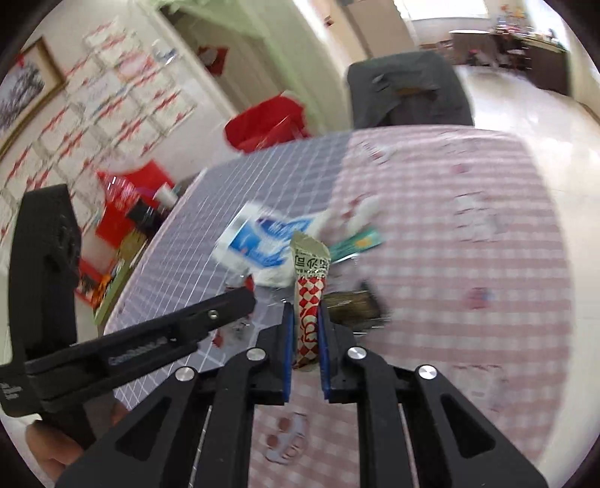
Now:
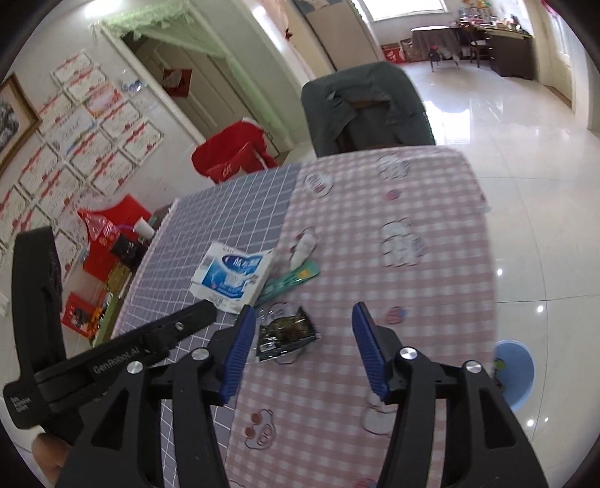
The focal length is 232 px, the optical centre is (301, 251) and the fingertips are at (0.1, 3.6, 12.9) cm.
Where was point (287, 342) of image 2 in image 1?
[344, 325]
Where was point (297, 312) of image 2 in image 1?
[358, 287]
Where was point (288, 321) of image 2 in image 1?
[346, 297]
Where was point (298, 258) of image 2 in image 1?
[356, 224]
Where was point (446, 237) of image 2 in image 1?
[523, 217]
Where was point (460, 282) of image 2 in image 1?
[541, 266]
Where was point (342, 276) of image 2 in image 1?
[412, 248]
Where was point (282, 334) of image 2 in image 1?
[338, 313]
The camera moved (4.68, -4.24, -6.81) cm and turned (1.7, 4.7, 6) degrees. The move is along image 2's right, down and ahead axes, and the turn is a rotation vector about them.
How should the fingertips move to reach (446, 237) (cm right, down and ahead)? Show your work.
In image 1: (523, 217)
Lens distortion: too large to triangulate
Estimated depth ~ 26.6 cm
Right of the camera ~ 19.4 cm
Down from the camera ~ -1.9 cm
From the fingertips = (right, down, depth) - fingertips = (19.4, -1.9, 26.6) - (0.1, 3.6, 12.9) = (19.3, -5.5, 13.7) cm
Between the fingers? no
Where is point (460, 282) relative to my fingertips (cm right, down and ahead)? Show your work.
In image 1: (541, 266)
Lens distortion: too large to triangulate
Estimated depth ~ 22.7 cm
Right of the camera ~ 19.0 cm
Down from the camera ~ 3.7 cm
From the fingertips = (right, down, depth) - fingertips = (19.0, 3.7, 22.7) - (0.1, 3.6, 12.9) = (18.9, 0.1, 9.8) cm
Between the fingers? no
